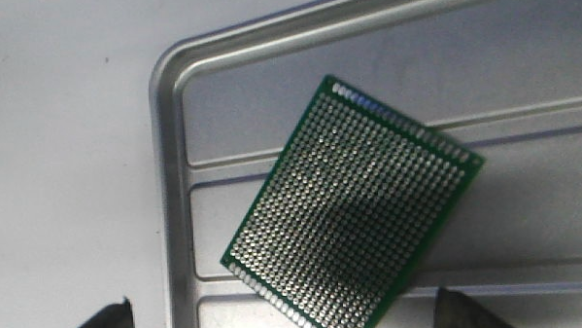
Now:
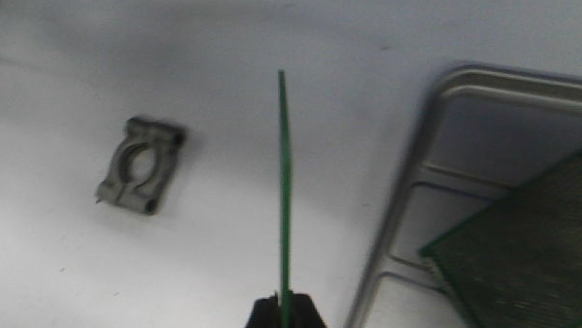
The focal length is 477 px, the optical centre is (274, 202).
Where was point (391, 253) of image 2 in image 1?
[198, 274]
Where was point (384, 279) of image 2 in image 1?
[202, 306]
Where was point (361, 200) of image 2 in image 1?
[152, 231]
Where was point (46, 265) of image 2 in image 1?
out of view
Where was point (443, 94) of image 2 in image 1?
[176, 85]
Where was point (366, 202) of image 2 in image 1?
[158, 231]
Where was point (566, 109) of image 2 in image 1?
[292, 45]
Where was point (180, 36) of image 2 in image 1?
out of view
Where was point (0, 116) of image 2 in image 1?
out of view
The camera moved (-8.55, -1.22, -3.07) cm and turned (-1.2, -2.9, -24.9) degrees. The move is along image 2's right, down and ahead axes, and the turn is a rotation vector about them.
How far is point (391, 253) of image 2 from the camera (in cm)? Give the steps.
Same point in image 1: (198, 274)
Lens distortion: small
Corrected for the turn = (198, 274) rotated by (1.2, 2.9, 24.9) degrees = (201, 230)
Shift in x = 201 - 391 = -190 px
Pixels from centre = 201 - 274 = -73 px
Depth = (focal length * move right - pixels from centre * move ahead) / shift = (477 * (-8.55) - (-73) * (-3.07)) / (-190) = (-4078.35 - 224.11) / (-190) = -4302.46 / (-190) = 22.6 cm
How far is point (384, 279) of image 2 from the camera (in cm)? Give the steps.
Same point in image 1: (202, 306)
Lens distortion: small
Corrected for the turn = (202, 306) rotated by (1.2, 2.9, 24.9) degrees = (192, 261)
Shift in x = 192 - 384 = -192 px
Pixels from centre = 192 - 274 = -82 px
Depth = (focal length * move right - pixels from centre * move ahead) / shift = (477 * (-8.55) - (-82) * (-3.07)) / (-192) = (-4078.35 - 251.74) / (-192) = -4330.09 / (-192) = 22.6 cm
